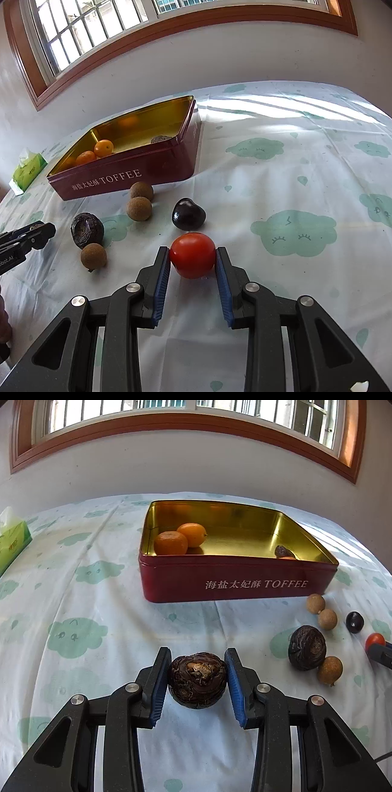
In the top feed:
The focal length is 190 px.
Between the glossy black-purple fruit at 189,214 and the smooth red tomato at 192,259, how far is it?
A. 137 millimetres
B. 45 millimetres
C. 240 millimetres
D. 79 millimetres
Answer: B
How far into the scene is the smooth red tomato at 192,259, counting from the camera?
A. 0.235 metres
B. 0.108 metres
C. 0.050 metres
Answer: B
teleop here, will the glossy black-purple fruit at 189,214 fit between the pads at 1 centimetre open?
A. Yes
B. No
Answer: B
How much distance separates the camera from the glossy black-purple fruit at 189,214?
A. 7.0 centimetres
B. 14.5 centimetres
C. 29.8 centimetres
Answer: B
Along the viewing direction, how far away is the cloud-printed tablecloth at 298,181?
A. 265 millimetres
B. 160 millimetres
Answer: B
